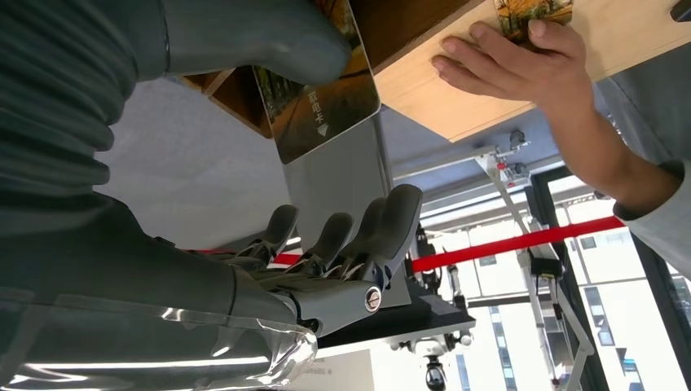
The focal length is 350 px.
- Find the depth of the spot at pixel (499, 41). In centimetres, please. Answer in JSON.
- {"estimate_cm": 30.8}
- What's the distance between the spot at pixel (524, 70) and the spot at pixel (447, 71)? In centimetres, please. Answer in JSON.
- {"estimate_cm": 6.9}
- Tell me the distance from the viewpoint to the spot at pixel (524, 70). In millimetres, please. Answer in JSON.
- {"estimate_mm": 315}
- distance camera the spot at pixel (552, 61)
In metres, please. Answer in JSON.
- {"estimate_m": 0.313}
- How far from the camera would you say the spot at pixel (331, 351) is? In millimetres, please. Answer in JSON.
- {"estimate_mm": 645}
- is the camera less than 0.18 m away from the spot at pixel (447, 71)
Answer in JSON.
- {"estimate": false}
